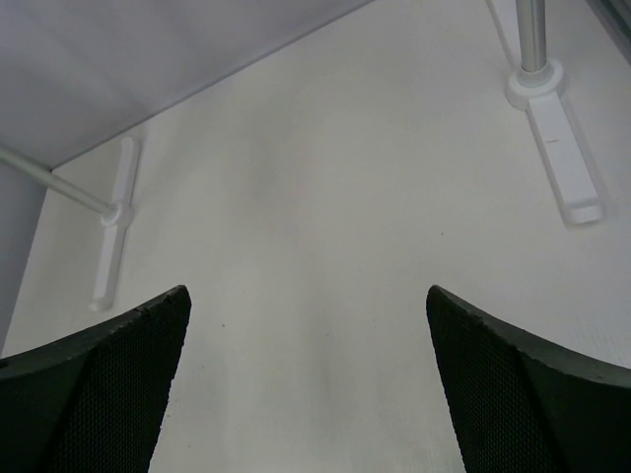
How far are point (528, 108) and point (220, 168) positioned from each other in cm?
47.0

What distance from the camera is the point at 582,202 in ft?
1.217

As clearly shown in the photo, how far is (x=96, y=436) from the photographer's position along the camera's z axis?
85 millimetres

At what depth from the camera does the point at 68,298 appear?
72.7 centimetres

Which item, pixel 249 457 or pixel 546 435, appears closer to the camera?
pixel 546 435

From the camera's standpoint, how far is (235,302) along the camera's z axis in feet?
1.776

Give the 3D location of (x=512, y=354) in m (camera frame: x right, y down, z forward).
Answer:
(0.044, 0.026, 0.086)

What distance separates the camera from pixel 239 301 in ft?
1.766

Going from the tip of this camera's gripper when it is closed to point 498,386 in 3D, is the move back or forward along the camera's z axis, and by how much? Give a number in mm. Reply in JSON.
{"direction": "back", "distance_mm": 57}

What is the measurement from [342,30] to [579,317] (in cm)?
56.9

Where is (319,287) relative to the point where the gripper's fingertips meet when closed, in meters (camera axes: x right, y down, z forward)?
(0.009, 0.040, 0.339)

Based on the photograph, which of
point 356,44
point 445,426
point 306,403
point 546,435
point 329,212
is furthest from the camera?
point 356,44

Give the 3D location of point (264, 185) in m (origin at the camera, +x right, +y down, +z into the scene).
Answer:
(-0.079, -0.084, 0.603)

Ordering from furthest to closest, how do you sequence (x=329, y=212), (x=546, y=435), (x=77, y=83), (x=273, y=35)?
(x=77, y=83) → (x=273, y=35) → (x=329, y=212) → (x=546, y=435)

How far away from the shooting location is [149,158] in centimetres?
78.5

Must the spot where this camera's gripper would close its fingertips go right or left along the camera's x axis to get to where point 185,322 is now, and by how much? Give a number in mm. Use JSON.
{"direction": "left", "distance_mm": 45}

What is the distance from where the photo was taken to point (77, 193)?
2.151ft

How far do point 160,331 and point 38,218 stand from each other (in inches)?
41.30

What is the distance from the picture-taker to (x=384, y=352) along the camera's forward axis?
0.421m

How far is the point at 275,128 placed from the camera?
64.2 cm

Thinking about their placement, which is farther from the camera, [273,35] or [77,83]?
[77,83]

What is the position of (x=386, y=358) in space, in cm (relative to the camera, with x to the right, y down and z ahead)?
(7.7, 12.8, 41.7)

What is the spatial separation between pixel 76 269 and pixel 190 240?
29.5 cm

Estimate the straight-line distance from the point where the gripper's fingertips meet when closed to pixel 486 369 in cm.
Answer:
7.1

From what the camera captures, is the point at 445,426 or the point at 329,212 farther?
the point at 329,212

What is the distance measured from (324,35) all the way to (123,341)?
70.3cm

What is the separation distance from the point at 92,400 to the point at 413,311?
37.7 centimetres
